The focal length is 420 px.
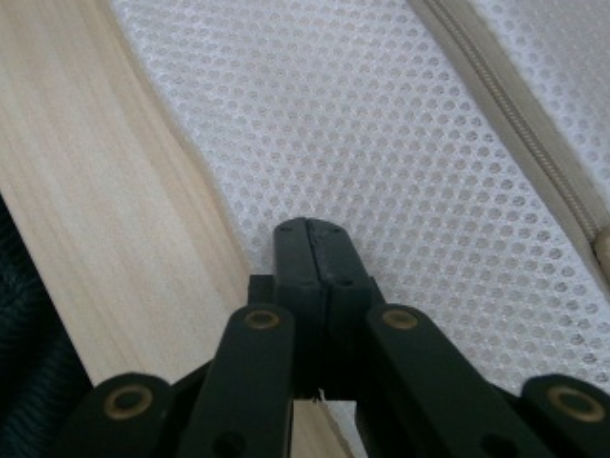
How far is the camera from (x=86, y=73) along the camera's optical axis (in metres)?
0.121

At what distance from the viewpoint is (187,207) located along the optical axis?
0.382ft

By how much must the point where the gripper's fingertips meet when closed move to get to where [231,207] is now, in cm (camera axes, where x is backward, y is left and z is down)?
(-0.3, 2.0, -1.3)

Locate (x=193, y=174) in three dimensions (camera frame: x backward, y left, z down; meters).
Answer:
(-0.117, 0.032, -0.016)

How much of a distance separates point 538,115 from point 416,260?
5.0 cm

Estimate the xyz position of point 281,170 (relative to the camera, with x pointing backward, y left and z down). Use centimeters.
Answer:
(-11.5, 0.7, -1.6)

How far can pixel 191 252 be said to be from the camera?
0.115m

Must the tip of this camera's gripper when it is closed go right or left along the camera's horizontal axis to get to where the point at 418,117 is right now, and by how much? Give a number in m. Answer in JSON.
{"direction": "right", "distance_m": 0.031}

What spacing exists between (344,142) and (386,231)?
0.027 metres

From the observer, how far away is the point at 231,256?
0.377 feet

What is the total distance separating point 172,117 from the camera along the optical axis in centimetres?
11.9

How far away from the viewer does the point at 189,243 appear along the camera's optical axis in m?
0.115

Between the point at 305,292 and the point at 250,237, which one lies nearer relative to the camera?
the point at 305,292

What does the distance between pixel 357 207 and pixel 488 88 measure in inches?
1.88

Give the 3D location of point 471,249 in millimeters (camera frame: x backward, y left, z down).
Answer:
(-111, -43, 5)

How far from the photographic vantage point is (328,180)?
11.4 centimetres

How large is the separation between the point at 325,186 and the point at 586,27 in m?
0.082

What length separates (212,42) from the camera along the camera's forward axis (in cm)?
11.8

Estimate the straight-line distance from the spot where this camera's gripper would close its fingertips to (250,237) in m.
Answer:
0.015

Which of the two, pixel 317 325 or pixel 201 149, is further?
pixel 201 149

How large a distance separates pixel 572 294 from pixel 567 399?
68 millimetres

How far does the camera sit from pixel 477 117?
11.4cm

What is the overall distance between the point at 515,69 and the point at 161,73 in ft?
0.326

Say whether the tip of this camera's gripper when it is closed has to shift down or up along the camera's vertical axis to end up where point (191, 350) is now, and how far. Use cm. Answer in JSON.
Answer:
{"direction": "down", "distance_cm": 2.7}
